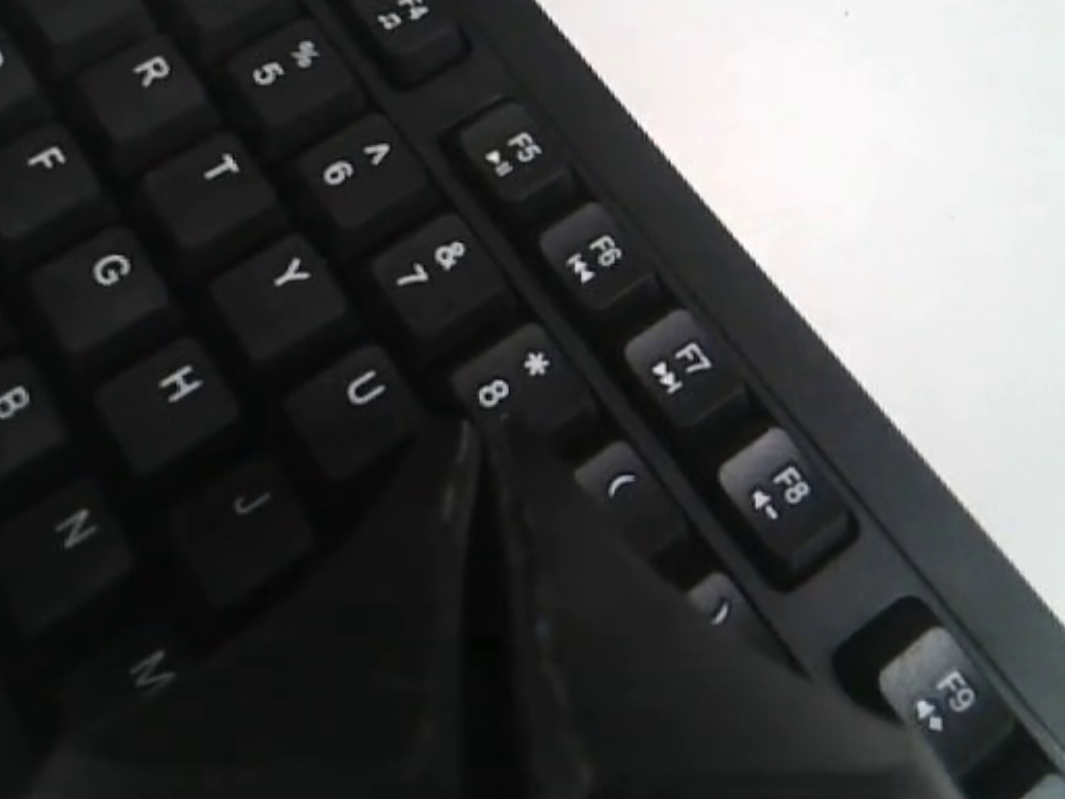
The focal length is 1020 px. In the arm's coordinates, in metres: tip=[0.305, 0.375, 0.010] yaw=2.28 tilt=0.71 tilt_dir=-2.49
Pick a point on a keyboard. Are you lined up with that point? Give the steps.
Keyboard: at (212, 177)
Going straight down, the gripper lands at: (478, 550)
Offset right in the picture ≈ -0.037 m
Offset up in the picture ≈ 0.049 m
Picture right, in the arm's axes = (cos(yaw), sin(yaw)) = (cos(2.28), sin(2.28)) = (-0.651, 0.759)
Picture up, in the arm's axes = (-sin(yaw), cos(yaw)) = (-0.759, -0.651)
Move = offset right · picture right + offset up · picture up = -0.037 · (-0.651, 0.759) + 0.049 · (-0.759, -0.651) = (-0.013, -0.060) m
Target = tip + move = (0.305, 0.375) + (-0.013, -0.060) = (0.292, 0.315) m
Distance to move = √((-0.013)² + (-0.060)²) = 0.061 m
Lined up (within 0.02 m)? 0.061 ≥ 0.02, so no
